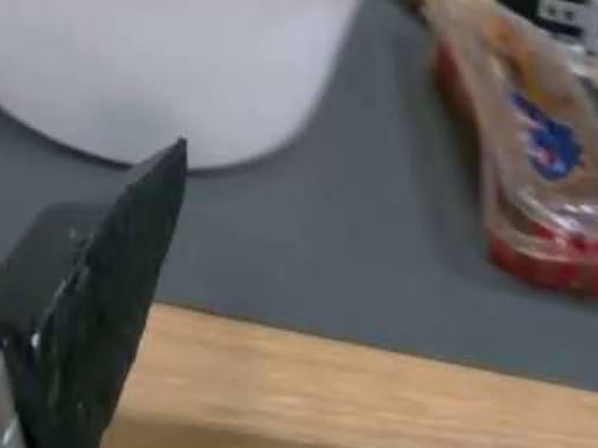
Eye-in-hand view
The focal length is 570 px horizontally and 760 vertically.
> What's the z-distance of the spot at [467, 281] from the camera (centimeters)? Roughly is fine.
~27 cm
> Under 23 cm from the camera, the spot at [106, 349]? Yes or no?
yes
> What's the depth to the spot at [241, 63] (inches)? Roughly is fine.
~10 in
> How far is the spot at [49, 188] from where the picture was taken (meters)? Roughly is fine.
~0.24 m
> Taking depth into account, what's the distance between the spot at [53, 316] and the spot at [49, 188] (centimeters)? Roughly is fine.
~17 cm
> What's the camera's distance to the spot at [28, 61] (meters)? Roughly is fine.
~0.24 m
